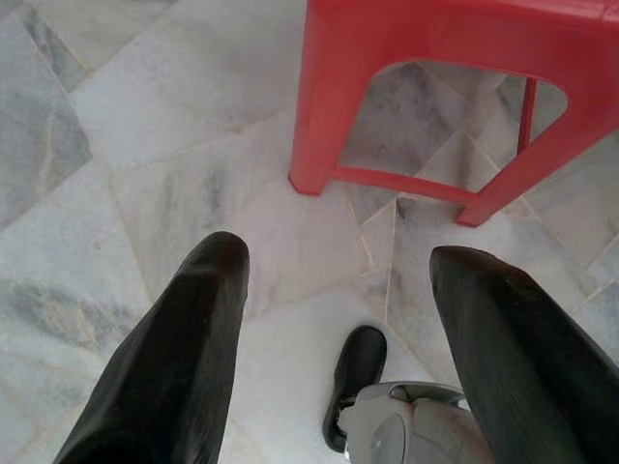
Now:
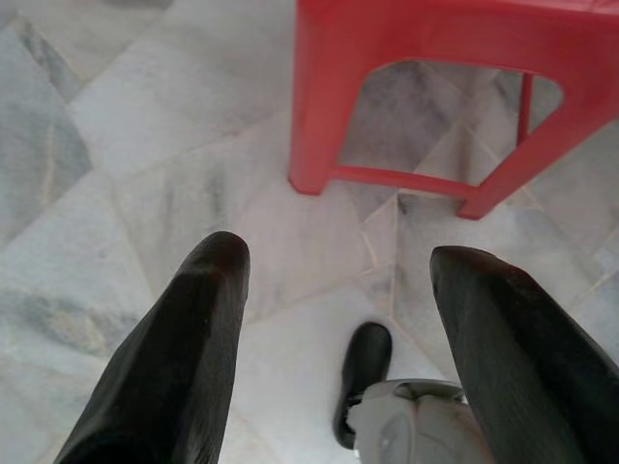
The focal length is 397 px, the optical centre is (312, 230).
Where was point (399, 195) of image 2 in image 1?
[399, 200]
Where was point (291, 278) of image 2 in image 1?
[287, 278]
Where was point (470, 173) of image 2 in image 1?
[470, 180]
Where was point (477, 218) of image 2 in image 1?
[475, 226]
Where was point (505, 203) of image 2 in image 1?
[503, 212]
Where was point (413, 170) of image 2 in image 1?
[414, 175]
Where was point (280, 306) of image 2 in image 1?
[275, 306]
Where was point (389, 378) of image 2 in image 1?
[383, 380]
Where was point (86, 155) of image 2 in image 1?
[86, 145]
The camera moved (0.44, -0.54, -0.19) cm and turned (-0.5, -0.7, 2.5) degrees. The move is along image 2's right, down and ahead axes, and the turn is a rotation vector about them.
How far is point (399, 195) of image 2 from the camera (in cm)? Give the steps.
In image 1: (399, 200)
Lens distortion: small
Without the rotation = (399, 200) rotated by (0.5, 0.7, -2.5) degrees = (403, 193)
Parallax in x = 403 - 399 = 4 px, too small to triangulate
Estimated depth: about 66.3 cm
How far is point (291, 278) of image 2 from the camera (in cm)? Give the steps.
In image 1: (287, 278)
Lens distortion: small
Without the rotation = (287, 278) rotated by (0.5, 0.7, -2.5) degrees = (294, 275)
Parallax in x = 294 - 291 = 3 px, too small to triangulate
Estimated depth: about 65.0 cm
